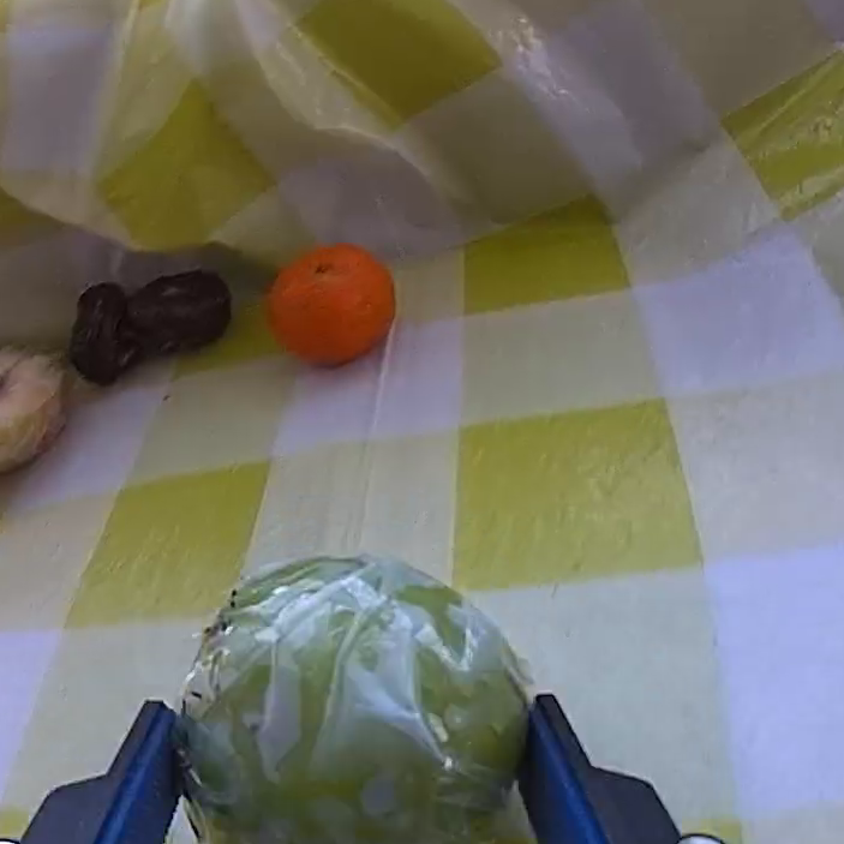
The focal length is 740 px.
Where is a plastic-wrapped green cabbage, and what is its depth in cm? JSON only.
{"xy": [352, 705], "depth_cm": 9.8}
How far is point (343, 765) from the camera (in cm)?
9.6
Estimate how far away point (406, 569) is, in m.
0.12
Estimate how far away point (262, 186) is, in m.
0.26
